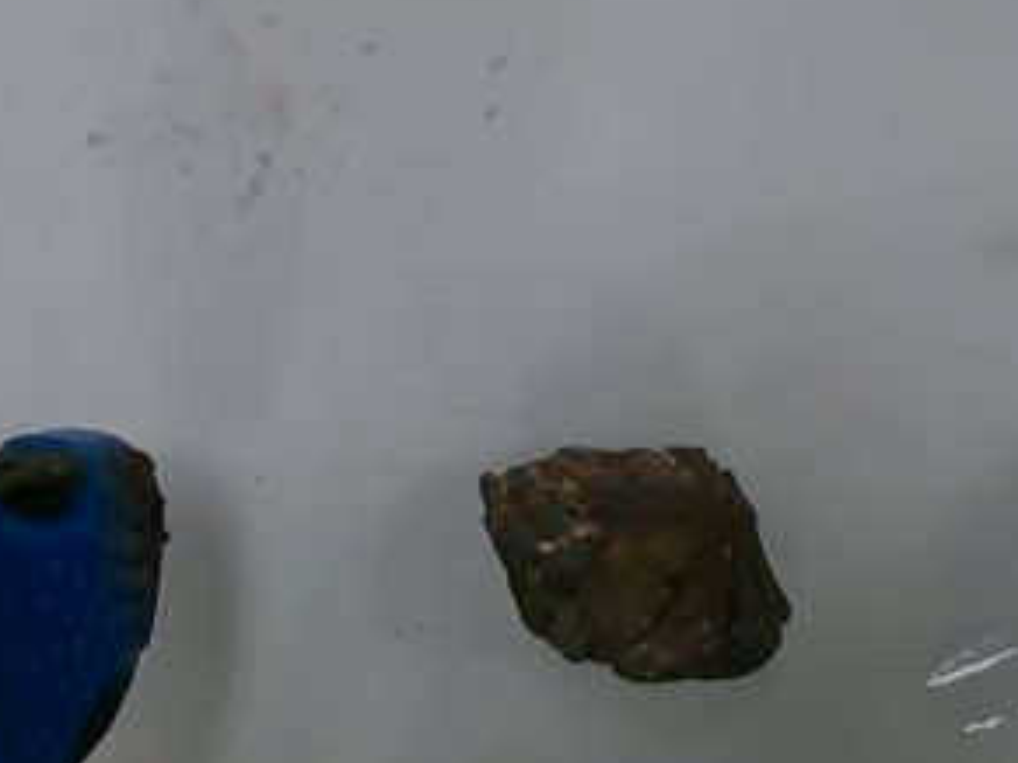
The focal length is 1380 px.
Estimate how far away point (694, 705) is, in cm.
13.3
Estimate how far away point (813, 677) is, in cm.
13.1
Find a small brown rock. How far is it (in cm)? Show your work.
Position in the image: (634, 561)
Edge pixels: (502, 565), (767, 565)
Size in the image = 767 - 502 = 265 px
Real size ≈ 2.2 cm
Depth = focal length * real size / size in the image = 1380 * 2.2 / 265 = 11.5 cm
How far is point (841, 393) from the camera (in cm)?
12.1
